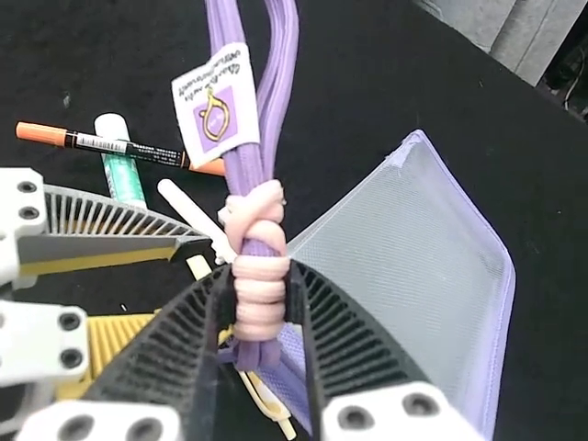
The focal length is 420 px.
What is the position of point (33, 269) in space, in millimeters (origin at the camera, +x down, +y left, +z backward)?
(18, 87, -143)

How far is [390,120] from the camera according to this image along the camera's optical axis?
0.360 metres

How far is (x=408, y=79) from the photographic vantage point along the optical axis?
0.386m

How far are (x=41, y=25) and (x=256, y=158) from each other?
1.103ft

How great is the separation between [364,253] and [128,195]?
16.4cm

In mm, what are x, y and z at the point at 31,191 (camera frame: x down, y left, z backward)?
(-9, 86, -140)

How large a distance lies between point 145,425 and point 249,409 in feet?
0.604

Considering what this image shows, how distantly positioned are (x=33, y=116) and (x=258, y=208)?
275mm

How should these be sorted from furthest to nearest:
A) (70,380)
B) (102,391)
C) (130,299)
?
(130,299)
(70,380)
(102,391)

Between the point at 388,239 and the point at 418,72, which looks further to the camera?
the point at 418,72

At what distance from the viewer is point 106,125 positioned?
284 millimetres

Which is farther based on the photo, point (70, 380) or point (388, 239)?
point (388, 239)

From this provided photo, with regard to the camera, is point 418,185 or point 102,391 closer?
point 102,391

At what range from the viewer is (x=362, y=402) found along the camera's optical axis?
7.7cm

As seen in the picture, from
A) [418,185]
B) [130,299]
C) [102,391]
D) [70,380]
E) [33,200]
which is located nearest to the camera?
[102,391]

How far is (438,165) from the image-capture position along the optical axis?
345mm

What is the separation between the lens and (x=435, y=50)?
0.410m

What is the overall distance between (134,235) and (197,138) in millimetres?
58

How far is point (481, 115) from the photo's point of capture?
1.249 ft

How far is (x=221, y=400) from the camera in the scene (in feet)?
0.786

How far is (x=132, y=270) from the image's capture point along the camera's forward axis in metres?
0.266

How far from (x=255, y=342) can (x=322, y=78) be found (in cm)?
29.4

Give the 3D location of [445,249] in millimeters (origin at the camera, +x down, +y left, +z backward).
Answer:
(24, -117, -312)
